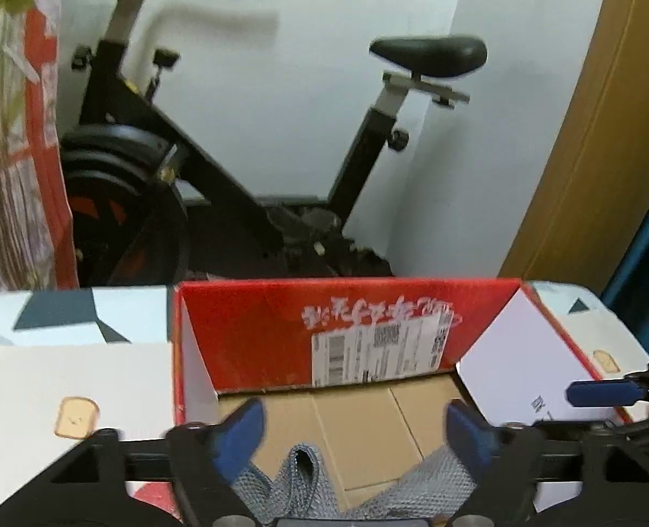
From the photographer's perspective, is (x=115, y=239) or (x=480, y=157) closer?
(x=115, y=239)

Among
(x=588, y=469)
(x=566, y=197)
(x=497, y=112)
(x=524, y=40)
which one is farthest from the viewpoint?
(x=497, y=112)

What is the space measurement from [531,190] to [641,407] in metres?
0.46

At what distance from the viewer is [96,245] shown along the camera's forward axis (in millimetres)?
797

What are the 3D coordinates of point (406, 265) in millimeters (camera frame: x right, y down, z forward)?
(250, 5, 1229)

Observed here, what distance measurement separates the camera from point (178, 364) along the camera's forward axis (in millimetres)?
210

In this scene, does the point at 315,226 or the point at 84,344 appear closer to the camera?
the point at 84,344

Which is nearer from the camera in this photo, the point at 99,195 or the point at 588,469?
the point at 588,469

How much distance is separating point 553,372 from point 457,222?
0.72 meters

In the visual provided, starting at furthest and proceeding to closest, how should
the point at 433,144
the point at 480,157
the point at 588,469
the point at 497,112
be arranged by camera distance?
1. the point at 433,144
2. the point at 480,157
3. the point at 497,112
4. the point at 588,469

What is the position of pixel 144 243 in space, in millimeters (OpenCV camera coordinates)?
(-396, -52, 833)

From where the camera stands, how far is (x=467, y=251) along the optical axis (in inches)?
36.32

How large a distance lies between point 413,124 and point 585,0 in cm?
65.4

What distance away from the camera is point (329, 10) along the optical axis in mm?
897

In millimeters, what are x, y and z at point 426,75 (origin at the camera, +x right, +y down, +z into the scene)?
(198, -387, 746)

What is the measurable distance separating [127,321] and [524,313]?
0.40 meters

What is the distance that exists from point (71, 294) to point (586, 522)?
503 mm

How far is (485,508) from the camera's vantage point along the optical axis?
5.7cm

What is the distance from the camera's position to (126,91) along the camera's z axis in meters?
0.66

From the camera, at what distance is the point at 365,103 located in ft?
3.46

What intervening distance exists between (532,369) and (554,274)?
51.8 cm

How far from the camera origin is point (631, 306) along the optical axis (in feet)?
2.42

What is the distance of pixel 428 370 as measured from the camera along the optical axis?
0.38 metres
